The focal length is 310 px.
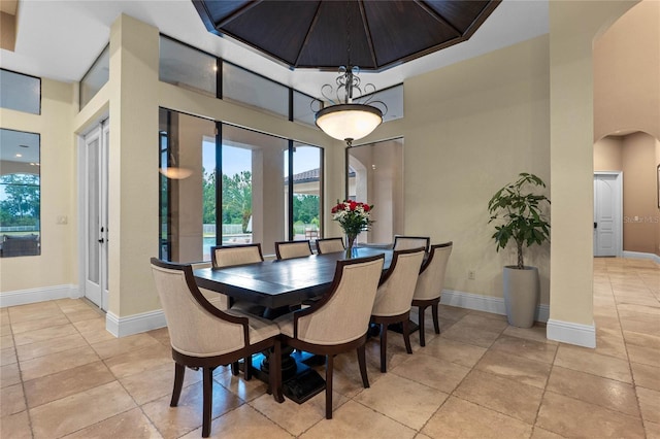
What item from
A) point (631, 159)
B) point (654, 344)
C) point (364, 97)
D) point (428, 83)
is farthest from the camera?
point (631, 159)

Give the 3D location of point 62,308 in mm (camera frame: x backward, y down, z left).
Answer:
(-4230, 1210, 3631)

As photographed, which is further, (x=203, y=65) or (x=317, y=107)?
(x=317, y=107)

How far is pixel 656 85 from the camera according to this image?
17.6 ft

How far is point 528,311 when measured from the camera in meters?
3.46

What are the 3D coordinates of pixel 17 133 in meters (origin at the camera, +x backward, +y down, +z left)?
(-4.32, -1.19, 4.34)

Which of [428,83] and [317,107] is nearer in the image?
[428,83]

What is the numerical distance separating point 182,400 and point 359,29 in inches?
119

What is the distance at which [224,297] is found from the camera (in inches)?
127

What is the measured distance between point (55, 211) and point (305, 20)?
186 inches

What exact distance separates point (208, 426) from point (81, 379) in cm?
139

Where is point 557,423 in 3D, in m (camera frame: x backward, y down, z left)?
(-1.86, 1.22, -1.36)

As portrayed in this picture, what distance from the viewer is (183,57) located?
152 inches

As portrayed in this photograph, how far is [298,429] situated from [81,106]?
17.4 feet

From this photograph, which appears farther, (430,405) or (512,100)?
(512,100)

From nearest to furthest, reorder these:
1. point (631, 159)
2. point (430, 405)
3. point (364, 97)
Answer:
point (430, 405) < point (364, 97) < point (631, 159)

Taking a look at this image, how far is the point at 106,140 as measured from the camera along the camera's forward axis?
3.96 meters

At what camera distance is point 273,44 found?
255 cm

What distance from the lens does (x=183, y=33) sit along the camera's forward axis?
11.9ft

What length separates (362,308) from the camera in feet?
6.73

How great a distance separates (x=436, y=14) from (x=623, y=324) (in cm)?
395

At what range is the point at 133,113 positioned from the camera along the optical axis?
3295mm

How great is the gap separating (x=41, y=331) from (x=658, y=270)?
34.5ft
